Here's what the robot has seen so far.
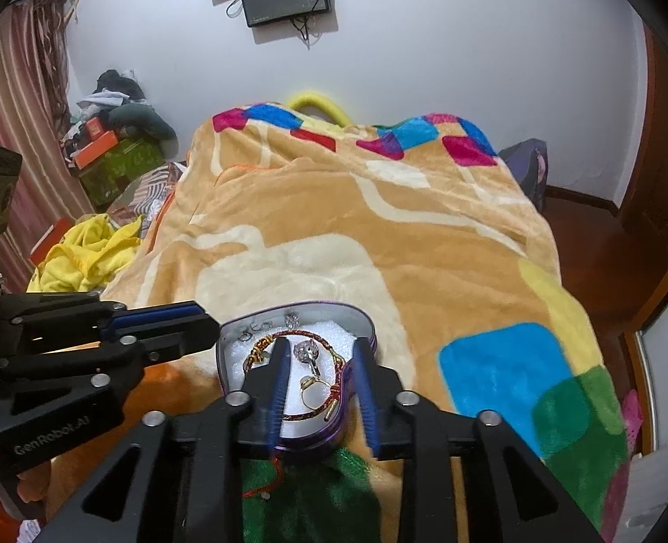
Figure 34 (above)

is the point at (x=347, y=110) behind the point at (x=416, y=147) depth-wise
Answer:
Yes.
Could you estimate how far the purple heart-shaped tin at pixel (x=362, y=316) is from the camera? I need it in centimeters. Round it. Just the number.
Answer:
17
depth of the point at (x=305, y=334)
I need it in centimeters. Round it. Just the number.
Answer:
17
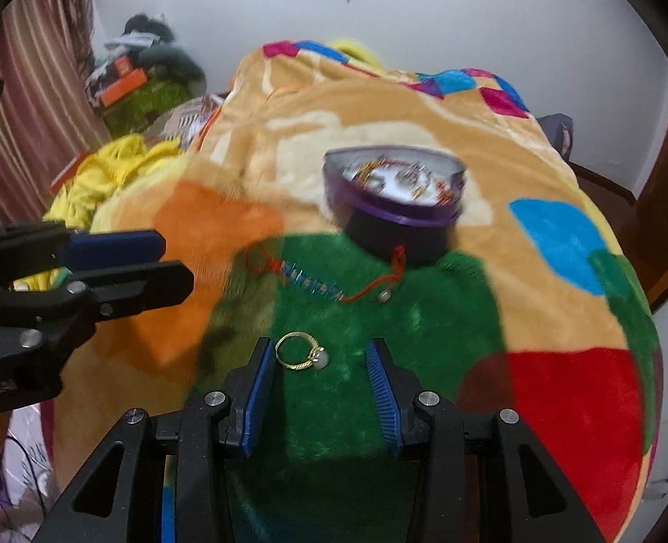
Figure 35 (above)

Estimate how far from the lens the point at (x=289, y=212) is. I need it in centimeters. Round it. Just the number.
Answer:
19
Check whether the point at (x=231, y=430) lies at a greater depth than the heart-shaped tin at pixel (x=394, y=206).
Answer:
No.
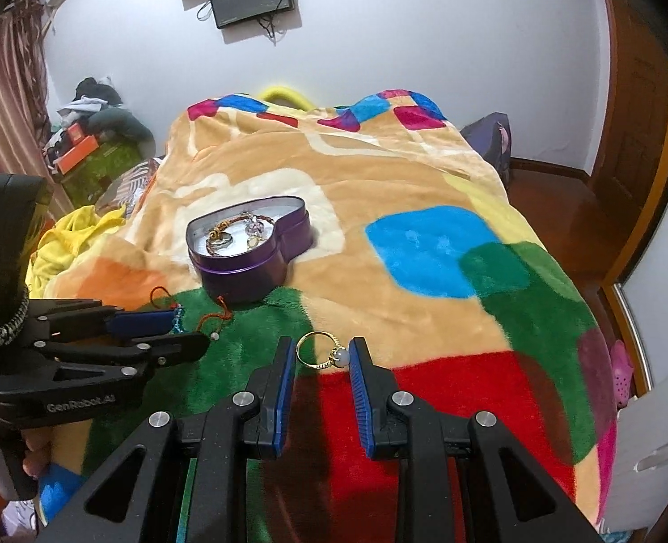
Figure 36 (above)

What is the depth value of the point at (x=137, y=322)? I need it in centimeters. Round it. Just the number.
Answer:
15
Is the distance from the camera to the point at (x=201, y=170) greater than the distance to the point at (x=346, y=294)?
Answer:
Yes.
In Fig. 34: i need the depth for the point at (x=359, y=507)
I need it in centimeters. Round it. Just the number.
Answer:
10
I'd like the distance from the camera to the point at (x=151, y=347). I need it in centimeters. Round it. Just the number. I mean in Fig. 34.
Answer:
9
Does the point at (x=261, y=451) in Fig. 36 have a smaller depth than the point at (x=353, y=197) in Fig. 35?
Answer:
Yes.
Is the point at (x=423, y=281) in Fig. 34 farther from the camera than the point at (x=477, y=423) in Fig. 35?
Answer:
Yes.
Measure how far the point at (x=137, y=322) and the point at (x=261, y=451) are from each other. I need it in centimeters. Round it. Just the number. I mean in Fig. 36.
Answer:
14
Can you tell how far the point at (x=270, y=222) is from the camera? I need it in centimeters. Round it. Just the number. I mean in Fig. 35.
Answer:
18
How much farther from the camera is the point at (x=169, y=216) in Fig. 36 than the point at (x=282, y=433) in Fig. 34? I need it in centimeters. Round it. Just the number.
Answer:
17
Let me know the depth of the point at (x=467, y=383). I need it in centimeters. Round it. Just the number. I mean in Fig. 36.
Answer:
11
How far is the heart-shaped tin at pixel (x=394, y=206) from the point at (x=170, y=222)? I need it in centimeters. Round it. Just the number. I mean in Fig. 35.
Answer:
13
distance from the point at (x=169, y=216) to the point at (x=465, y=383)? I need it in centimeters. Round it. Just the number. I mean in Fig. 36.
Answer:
32
